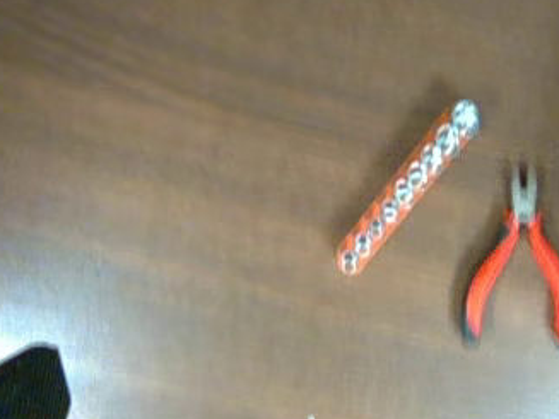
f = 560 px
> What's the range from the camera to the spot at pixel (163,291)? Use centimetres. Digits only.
36.3
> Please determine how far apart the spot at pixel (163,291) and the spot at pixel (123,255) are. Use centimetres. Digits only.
3.4
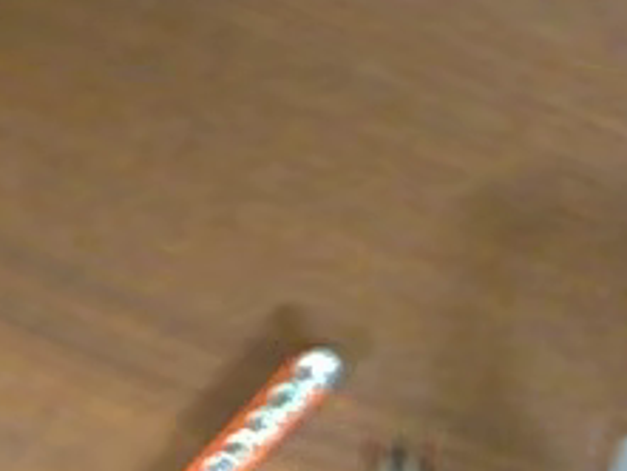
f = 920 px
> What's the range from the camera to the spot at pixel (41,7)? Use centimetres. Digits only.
41.3
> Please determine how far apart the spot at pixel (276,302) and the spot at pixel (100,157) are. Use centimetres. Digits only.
10.1
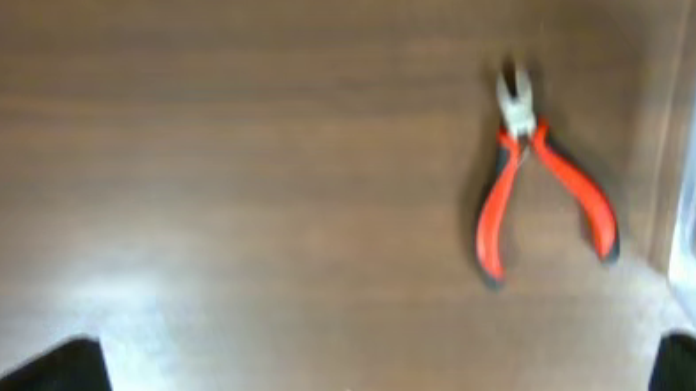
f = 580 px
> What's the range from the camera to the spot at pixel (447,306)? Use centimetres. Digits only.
30.8
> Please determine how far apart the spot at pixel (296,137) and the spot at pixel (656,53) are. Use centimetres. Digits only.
17.1
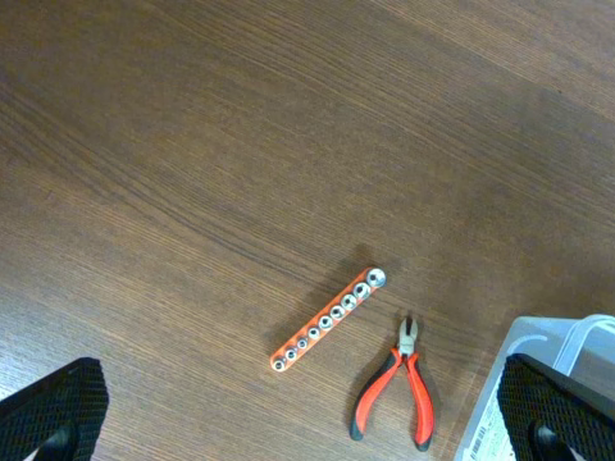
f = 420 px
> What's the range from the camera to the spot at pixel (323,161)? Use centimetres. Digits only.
37.6
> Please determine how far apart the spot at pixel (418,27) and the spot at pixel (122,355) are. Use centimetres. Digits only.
40.0
